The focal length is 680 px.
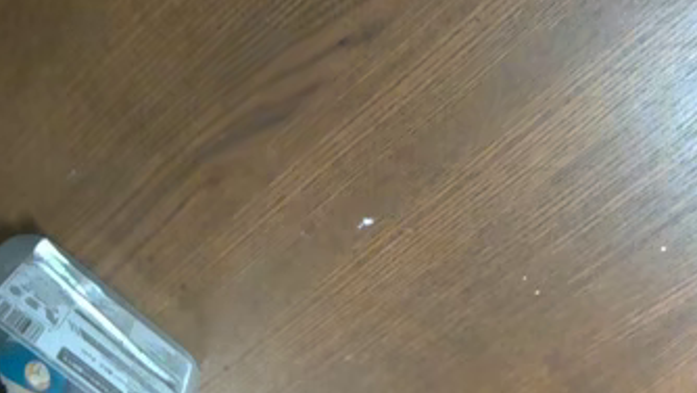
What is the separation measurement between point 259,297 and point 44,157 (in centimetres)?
11.6

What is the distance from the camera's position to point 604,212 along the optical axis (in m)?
0.30

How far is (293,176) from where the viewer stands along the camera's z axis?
0.30 metres

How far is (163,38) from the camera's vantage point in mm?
275

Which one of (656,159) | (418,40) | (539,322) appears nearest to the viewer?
(418,40)

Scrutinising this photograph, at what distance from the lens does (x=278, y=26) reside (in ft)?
0.89

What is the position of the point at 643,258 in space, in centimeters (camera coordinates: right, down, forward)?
(13.4, 2.7, 31.4)

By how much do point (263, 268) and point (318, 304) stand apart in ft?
0.10

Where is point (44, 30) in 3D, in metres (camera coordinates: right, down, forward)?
(-0.127, -0.069, 0.273)

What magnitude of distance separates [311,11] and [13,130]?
142 mm

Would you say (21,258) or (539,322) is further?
(539,322)

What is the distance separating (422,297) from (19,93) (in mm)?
202

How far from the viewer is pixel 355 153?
295 mm

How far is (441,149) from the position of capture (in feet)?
0.96

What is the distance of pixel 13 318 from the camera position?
0.842 ft

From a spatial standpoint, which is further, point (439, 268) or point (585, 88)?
point (439, 268)

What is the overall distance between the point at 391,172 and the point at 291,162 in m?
0.04

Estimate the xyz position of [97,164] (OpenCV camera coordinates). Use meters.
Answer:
(-0.112, -0.015, 0.297)

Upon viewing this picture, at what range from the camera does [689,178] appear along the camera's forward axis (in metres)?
0.30

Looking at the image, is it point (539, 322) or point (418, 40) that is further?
point (539, 322)

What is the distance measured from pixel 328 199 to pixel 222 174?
0.05 m

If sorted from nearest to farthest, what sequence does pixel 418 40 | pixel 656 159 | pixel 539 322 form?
pixel 418 40 → pixel 656 159 → pixel 539 322

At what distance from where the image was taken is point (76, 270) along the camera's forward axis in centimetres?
30.7
